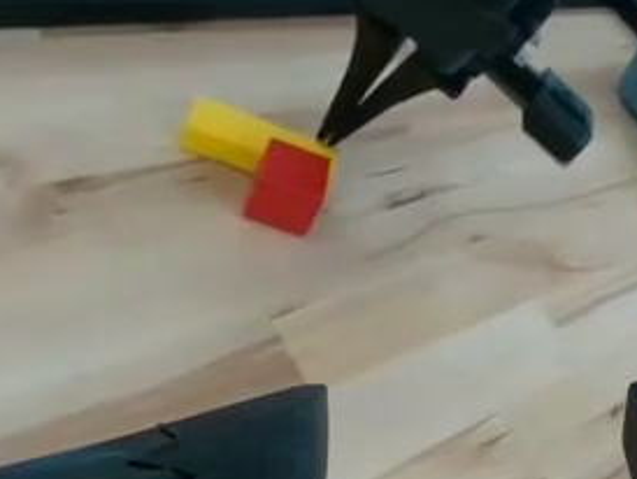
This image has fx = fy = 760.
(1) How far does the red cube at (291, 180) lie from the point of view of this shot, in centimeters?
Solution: 35 cm
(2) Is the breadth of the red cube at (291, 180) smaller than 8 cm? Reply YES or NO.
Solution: YES
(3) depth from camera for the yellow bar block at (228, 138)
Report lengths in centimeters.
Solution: 36 cm
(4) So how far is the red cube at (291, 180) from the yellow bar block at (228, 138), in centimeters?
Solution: 4 cm
